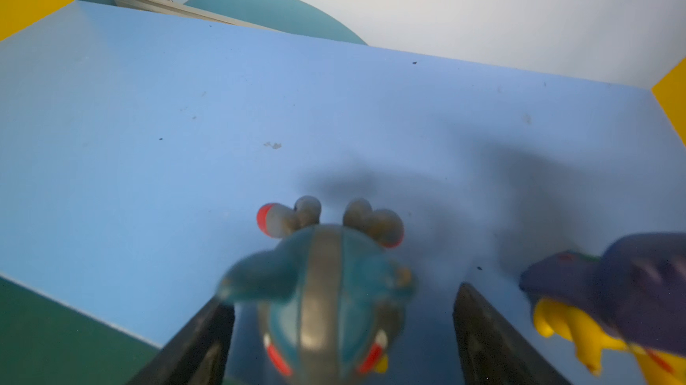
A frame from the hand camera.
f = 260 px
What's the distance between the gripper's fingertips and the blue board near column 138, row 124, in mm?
The separation between the fingertips and the blue board near column 138, row 124 measures 160 mm.
